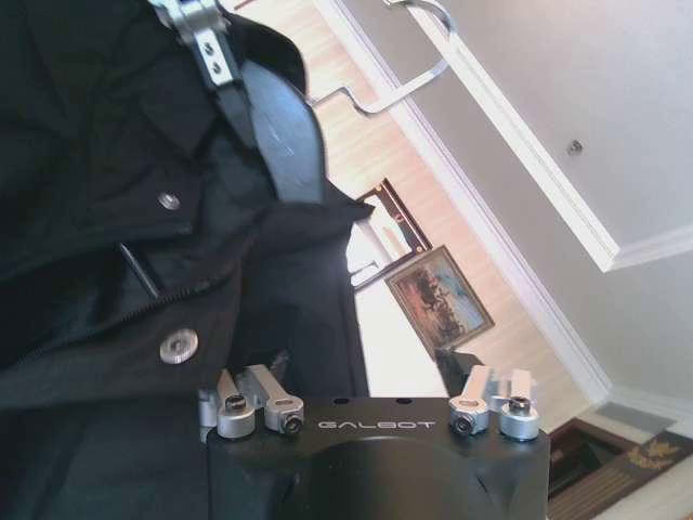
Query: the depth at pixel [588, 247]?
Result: 106 inches
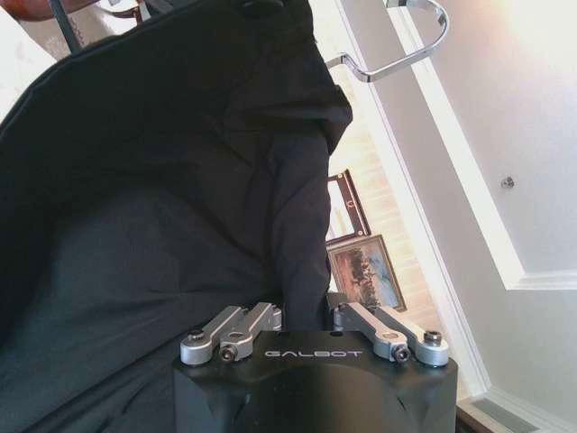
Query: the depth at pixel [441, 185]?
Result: 126 inches
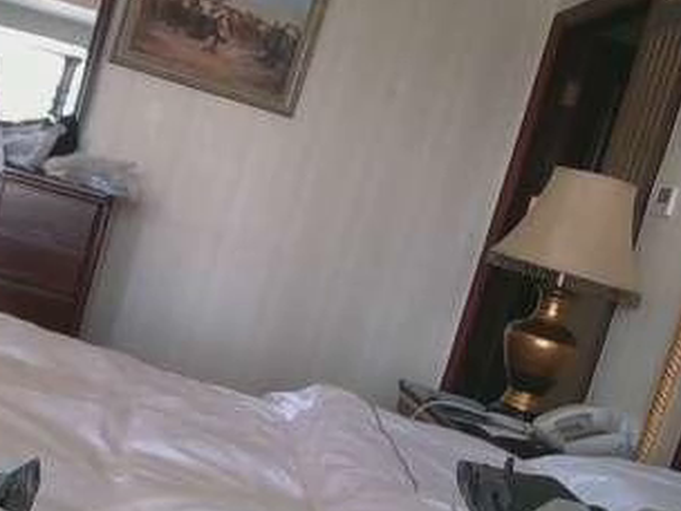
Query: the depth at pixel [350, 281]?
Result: 154 inches
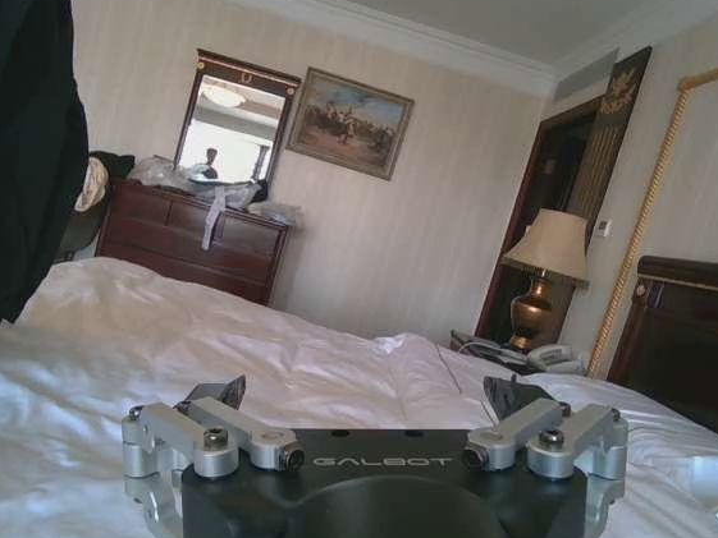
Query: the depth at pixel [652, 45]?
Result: 103 inches
